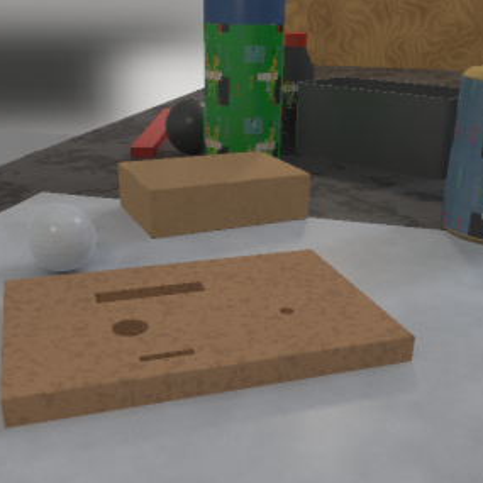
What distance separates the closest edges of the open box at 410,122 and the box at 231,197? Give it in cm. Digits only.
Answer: 14.6
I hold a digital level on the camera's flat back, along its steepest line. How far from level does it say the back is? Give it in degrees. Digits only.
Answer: 70
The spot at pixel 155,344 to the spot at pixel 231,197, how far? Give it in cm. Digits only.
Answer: 19.4
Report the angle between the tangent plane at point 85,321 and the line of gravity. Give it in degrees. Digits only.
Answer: 90
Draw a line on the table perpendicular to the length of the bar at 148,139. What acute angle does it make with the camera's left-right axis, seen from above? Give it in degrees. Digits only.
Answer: 1
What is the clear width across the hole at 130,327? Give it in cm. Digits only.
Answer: 1.7
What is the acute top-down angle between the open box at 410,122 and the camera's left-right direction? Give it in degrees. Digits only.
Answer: 40
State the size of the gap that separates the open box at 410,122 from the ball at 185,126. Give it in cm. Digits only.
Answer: 8.2
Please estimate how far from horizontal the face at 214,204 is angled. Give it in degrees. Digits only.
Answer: 90
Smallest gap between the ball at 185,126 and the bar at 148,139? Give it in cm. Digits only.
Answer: 1.4
